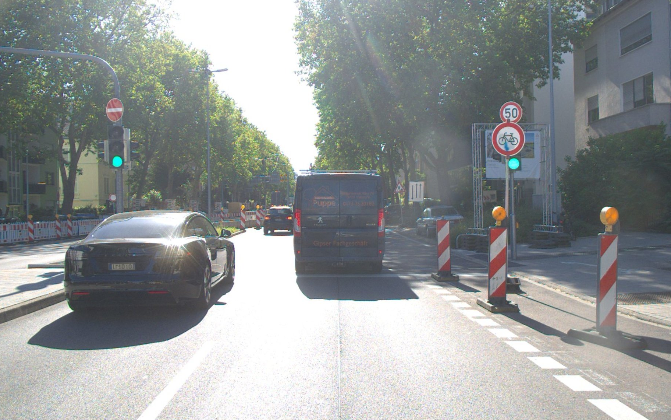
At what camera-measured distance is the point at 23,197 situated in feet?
183

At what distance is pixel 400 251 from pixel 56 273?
10640mm

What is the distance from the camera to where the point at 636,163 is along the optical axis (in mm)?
23255

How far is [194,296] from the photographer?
8.13 m

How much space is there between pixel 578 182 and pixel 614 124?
21.4 ft

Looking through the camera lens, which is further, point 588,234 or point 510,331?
point 588,234

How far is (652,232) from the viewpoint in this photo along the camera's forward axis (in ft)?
72.6

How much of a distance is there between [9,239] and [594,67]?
3460 cm

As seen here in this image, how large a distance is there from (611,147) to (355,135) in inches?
591

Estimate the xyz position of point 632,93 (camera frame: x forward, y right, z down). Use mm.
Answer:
(32179, 16242, -6041)

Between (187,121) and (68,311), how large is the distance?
5412cm

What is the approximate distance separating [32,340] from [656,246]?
54.3 ft

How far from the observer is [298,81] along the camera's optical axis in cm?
3731

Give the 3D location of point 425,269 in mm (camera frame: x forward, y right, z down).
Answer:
(13983, 2121, 1325)

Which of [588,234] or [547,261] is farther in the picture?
[588,234]

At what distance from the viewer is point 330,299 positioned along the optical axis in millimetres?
9568

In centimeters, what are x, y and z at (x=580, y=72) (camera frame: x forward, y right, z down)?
(3817, 1588, -847)

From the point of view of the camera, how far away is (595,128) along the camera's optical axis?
33923 millimetres

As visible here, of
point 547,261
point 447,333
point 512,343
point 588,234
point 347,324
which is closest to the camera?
point 512,343

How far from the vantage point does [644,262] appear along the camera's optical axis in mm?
13737

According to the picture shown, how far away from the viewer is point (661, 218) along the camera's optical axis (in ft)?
73.1

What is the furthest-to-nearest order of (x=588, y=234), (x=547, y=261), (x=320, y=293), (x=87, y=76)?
(x=87, y=76) > (x=588, y=234) > (x=547, y=261) > (x=320, y=293)

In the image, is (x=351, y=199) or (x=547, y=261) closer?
(x=351, y=199)
